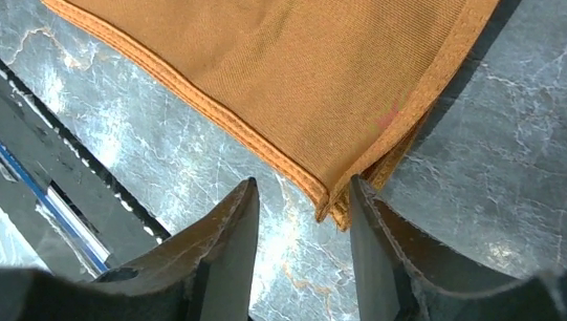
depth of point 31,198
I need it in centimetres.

33 centimetres

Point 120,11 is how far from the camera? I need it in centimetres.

22 centimetres

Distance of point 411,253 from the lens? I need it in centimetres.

9 centimetres

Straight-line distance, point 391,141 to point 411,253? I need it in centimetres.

7 centimetres

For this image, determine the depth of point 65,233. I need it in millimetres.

314 millimetres

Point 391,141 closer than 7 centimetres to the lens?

no

